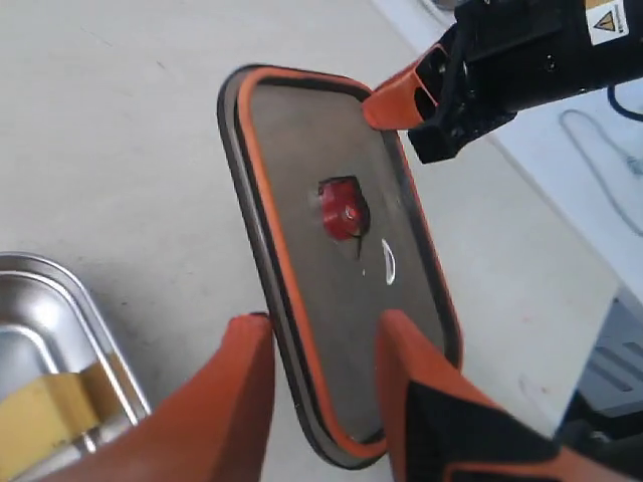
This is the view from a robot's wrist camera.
* **point (277,57)/point (94,148) farther from lens:** point (277,57)
* **point (320,402) depth estimate:** 21 centimetres
* **point (20,154) / point (277,57) distance:** 33 centimetres
